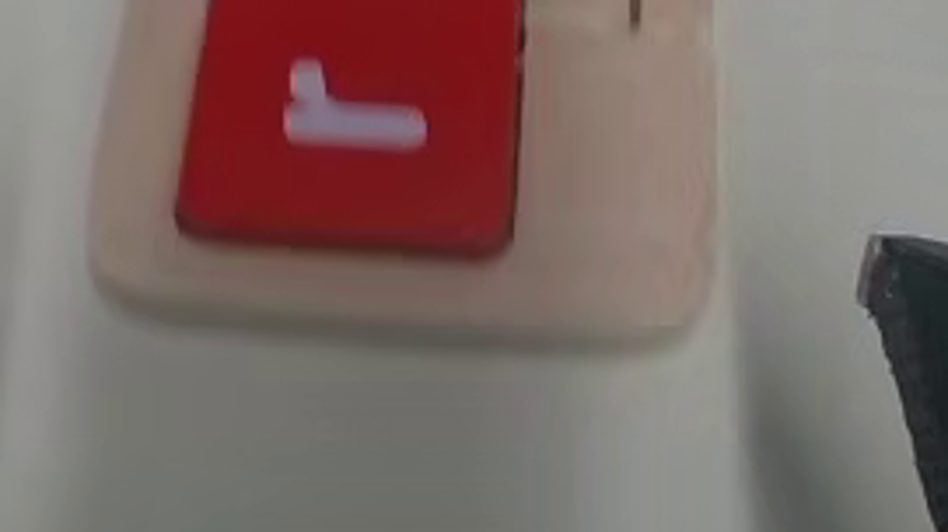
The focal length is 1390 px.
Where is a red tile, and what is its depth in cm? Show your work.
Position in the image: (355, 78)
Endpoints: (197, 96), (515, 110)
Size in pixels = sqrt((515 - 197)^2 + (110 - 96)^2) = 318 px
Physical size ≈ 3.1 cm
Distance from the camera = focal length * physical size / size in pixels = 1390 * 3.1 / 318 = 13.6 cm
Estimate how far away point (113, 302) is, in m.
0.138
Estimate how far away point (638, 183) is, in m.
0.132
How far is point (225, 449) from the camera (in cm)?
13.0
